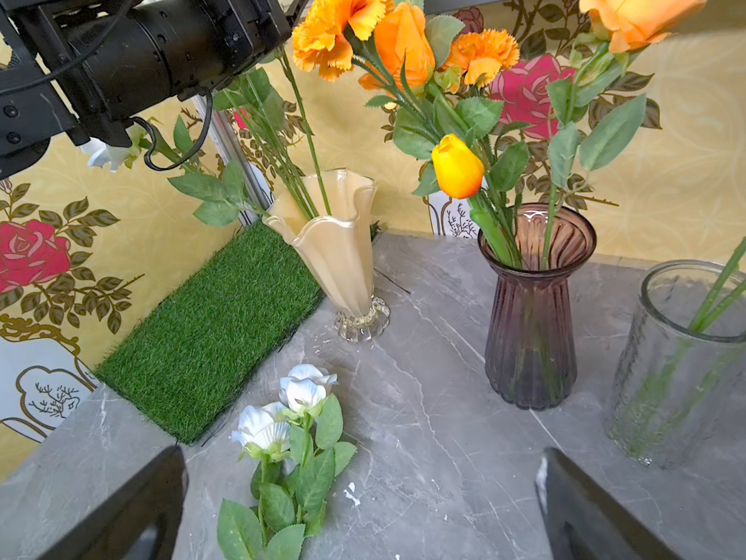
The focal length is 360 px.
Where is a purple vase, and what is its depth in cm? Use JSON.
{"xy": [528, 356], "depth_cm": 37.2}
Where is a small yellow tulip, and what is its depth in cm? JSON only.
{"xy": [456, 163], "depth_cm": 25.5}
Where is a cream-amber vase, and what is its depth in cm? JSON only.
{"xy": [330, 241], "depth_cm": 43.4}
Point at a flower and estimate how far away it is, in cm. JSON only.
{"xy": [21, 257], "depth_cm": 57.5}
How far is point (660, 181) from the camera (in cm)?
48.4
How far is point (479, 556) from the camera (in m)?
0.348
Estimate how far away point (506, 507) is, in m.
0.369
